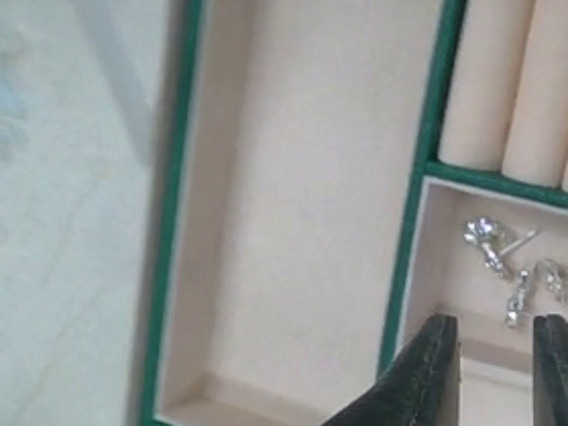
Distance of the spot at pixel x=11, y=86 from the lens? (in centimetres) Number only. 34.0
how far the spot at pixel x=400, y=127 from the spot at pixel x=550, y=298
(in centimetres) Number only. 5.7
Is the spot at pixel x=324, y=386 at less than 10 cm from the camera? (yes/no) No
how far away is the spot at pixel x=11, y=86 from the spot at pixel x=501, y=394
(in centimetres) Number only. 21.3
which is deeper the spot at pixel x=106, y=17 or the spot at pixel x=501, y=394 spot at pixel x=106, y=17
